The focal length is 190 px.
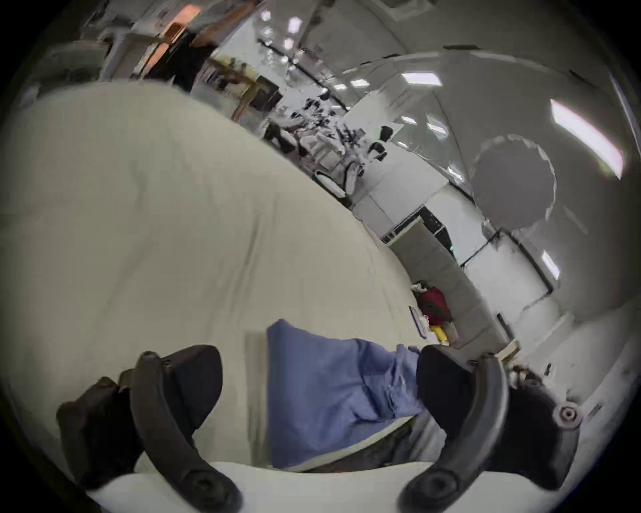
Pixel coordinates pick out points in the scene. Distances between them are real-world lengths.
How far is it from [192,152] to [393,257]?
1.310 meters

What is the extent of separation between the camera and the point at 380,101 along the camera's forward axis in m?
4.382

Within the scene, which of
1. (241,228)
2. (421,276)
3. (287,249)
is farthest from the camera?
(421,276)

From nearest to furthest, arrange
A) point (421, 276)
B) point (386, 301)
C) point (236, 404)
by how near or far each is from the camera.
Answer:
1. point (236, 404)
2. point (386, 301)
3. point (421, 276)

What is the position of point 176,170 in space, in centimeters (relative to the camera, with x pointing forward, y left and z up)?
(24.8, 25.4, 15.3)

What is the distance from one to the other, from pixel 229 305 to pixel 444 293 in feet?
4.002

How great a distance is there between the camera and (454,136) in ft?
18.118

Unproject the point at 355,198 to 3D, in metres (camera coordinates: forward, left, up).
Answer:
(3.681, -0.705, 1.185)

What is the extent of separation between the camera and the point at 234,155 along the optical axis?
48.1cm

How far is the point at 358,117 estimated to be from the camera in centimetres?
474.9

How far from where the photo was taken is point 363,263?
2.228 feet

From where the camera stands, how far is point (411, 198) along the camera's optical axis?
2838mm

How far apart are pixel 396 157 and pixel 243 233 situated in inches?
152.00

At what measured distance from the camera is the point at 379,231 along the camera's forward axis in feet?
10.237

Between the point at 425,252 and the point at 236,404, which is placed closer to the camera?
the point at 236,404

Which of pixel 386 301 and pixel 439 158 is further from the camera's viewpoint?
pixel 439 158

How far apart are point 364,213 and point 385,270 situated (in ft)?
9.032

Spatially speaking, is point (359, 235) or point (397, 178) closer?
point (359, 235)

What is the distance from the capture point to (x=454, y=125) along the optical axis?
490.7 centimetres

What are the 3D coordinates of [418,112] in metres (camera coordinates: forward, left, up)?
(5.678, -4.027, 5.983)

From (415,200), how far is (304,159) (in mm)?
2928

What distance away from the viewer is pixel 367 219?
132.10 inches

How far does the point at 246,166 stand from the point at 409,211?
2893 mm
